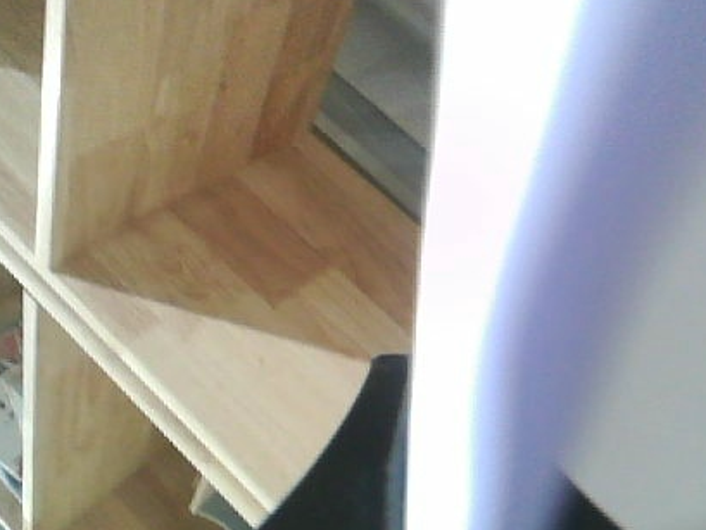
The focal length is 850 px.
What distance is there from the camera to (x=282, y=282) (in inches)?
28.02

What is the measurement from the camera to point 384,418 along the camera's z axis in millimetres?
98

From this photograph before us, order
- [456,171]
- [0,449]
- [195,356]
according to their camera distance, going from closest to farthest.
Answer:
[456,171], [195,356], [0,449]

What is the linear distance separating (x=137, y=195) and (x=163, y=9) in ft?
0.581

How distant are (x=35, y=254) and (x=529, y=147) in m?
0.659

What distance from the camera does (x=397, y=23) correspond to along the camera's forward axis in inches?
30.89

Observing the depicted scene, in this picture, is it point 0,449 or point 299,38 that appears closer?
point 299,38

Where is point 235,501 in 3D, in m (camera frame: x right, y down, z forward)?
(-0.081, 0.166, 0.628)

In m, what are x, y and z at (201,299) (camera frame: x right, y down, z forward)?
(-0.117, 0.026, 0.683)

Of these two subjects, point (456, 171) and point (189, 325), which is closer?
point (456, 171)

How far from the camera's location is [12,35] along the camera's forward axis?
796 mm

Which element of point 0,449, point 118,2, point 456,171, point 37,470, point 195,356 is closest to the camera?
point 456,171

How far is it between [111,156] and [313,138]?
9.39 inches

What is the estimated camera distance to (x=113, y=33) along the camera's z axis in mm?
525

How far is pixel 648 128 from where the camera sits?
3.48 inches

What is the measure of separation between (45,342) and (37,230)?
138 millimetres

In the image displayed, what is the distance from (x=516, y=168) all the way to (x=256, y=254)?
667 mm

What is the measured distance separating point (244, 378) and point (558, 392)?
57.6 cm

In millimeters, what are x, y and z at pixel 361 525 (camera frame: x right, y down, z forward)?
(1, 23, 77)

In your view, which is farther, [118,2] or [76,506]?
[76,506]

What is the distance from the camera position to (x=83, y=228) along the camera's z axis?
65.5 centimetres

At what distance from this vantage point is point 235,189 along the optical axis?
753 millimetres

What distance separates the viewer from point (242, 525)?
1.029 metres
